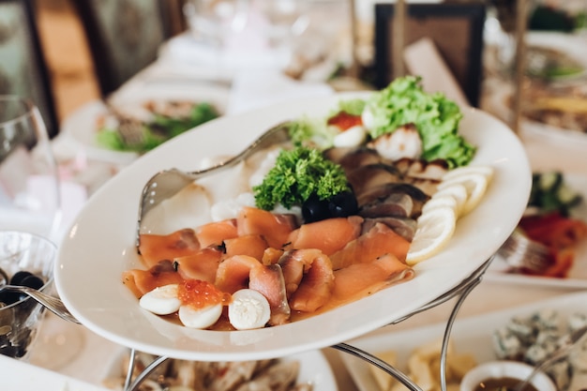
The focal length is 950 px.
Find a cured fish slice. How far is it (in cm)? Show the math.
Pixel: (368, 278)
Endpoints: (333, 290), (407, 264)
Apparent span = sqrt((407 - 333)**2 + (290 - 264)**2) = 78 px
Real span ~ 5.3 cm
Distance from the camera = focal length * real span / apparent span = 950 * 5.3 / 78 = 64.6 cm
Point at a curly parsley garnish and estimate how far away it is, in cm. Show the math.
Pixel: (299, 179)
Endpoints: (253, 191), (341, 168)
Apparent span = sqrt((341 - 253)**2 + (191 - 168)**2) = 91 px
Real span ~ 7.0 cm
Distance from the camera = focal length * real span / apparent span = 950 * 7.0 / 91 = 73.1 cm
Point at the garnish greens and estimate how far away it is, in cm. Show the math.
Pixel: (157, 129)
Endpoints: (98, 144), (218, 112)
Apparent span = sqrt((218 - 98)**2 + (144 - 112)**2) = 124 px
Real span ~ 16.9 cm
Distance from the camera = focal length * real span / apparent span = 950 * 16.9 / 124 = 129.5 cm
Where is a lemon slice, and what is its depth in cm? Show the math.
Pixel: (431, 233)
Endpoints: (410, 264), (451, 207)
Apparent span = sqrt((451 - 410)**2 + (264 - 207)**2) = 70 px
Real span ~ 5.0 cm
Distance from the camera = focal length * real span / apparent span = 950 * 5.0 / 70 = 67.9 cm
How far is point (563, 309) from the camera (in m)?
0.847
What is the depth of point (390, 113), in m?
0.826
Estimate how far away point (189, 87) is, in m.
1.473
